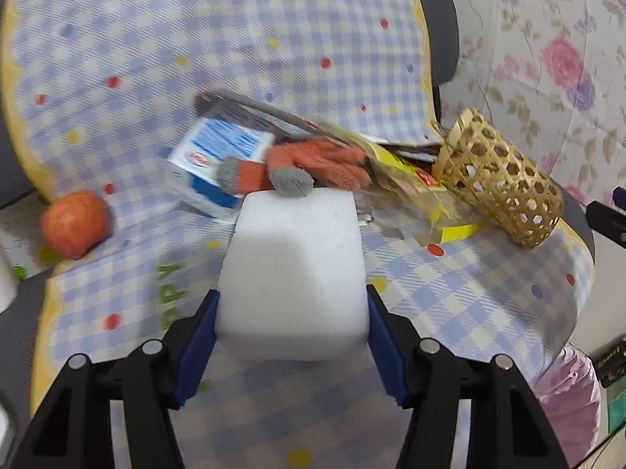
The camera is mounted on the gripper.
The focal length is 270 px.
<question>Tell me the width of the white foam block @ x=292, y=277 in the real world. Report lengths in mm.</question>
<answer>approx. 65 millimeters</answer>
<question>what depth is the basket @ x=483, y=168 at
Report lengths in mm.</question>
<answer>approx. 191 millimeters</answer>
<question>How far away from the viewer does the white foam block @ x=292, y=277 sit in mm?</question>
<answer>approx. 116 millimeters</answer>
